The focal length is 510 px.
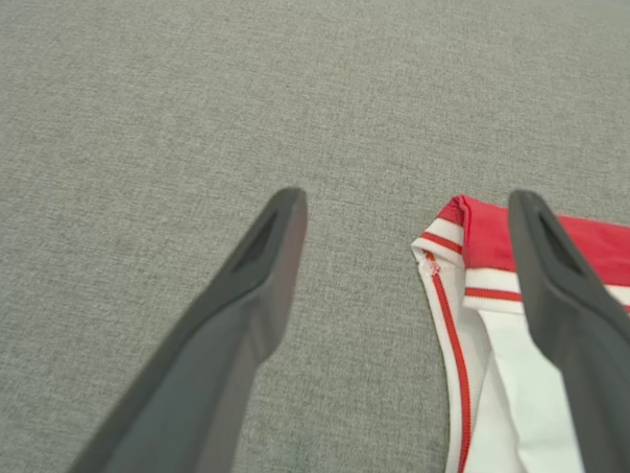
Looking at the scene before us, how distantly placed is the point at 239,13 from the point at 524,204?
0.941ft

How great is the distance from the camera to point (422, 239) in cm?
22.5

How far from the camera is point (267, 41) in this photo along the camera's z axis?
30.8 centimetres

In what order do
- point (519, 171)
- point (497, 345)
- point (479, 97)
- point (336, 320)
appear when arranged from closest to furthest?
point (497, 345) → point (336, 320) → point (519, 171) → point (479, 97)

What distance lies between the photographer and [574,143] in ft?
0.873

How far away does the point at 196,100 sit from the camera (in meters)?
0.277

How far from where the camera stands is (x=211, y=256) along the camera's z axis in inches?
8.89

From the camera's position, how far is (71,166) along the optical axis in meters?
0.252

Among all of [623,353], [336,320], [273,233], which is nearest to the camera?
[623,353]

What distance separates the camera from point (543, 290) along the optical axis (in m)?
0.079

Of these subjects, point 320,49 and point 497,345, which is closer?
point 497,345

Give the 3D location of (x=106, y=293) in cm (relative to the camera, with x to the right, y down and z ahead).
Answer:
(-8.1, 2.2, 21.8)

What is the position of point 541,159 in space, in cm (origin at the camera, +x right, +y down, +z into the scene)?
(12.3, -4.2, 25.9)

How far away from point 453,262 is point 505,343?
4.5 centimetres

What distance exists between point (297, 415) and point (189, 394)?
0.134 metres

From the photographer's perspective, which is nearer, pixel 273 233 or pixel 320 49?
pixel 273 233

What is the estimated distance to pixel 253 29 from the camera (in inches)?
12.43

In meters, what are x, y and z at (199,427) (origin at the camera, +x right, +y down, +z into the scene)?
(-0.014, 0.023, 0.068)

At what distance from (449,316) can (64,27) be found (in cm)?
28.3

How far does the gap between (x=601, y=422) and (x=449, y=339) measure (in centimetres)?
14.4

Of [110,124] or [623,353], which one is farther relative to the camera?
[110,124]

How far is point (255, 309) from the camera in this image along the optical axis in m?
0.079

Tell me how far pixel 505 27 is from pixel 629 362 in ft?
1.089
